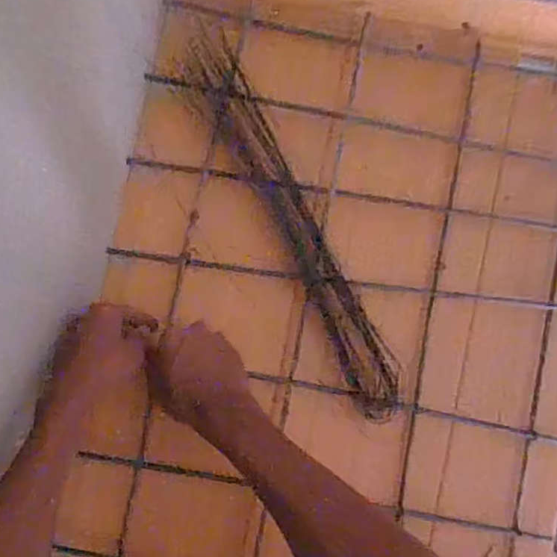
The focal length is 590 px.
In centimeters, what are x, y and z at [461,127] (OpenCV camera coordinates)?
(19.6, -16.0, 73.1)

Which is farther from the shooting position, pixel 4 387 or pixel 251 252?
pixel 251 252

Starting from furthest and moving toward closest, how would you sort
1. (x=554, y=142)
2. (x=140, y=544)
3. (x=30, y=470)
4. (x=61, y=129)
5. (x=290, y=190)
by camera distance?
(x=554, y=142)
(x=290, y=190)
(x=140, y=544)
(x=61, y=129)
(x=30, y=470)

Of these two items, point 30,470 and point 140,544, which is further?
point 140,544

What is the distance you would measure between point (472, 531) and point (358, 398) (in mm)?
187

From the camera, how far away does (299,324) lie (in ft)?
2.12

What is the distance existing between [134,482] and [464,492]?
355mm

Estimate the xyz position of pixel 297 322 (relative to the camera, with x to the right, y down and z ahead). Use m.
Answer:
(0.015, 0.053, 0.647)

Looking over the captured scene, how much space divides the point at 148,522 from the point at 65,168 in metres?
0.37

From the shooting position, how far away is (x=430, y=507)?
62.7cm

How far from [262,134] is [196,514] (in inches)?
16.56

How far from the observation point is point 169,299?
2.111 ft

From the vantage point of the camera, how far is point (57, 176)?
51.8 cm

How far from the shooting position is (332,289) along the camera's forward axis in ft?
2.12

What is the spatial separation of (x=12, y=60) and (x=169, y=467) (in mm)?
411

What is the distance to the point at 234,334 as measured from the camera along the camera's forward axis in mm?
646

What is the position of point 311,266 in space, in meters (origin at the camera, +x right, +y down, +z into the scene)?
(0.029, -0.008, 0.654)

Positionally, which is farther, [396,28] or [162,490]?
[396,28]

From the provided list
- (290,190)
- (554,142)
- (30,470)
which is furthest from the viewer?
(554,142)

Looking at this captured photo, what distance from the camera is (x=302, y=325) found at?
2.118 ft

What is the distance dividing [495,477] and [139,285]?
43.3cm

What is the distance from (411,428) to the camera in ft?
2.11

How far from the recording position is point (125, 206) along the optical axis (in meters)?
0.65
